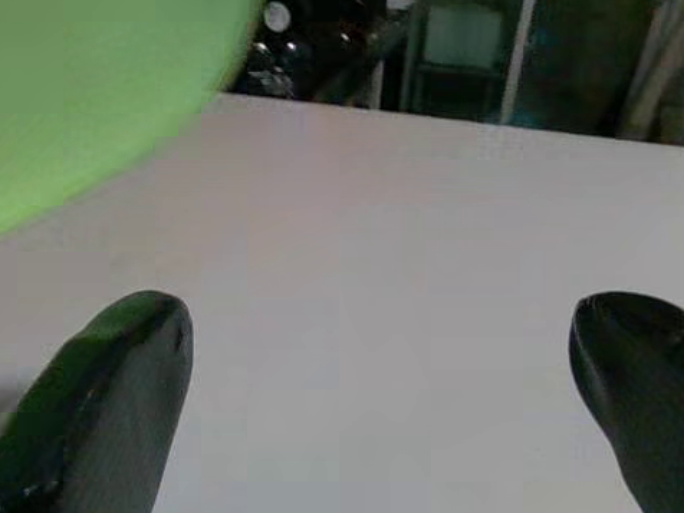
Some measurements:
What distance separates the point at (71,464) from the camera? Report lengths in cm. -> 6.0
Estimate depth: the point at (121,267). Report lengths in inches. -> 12.8
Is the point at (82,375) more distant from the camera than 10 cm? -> No
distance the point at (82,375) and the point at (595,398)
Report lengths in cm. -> 7.9
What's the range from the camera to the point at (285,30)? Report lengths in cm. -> 93.4
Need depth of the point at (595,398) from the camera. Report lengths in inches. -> 3.8
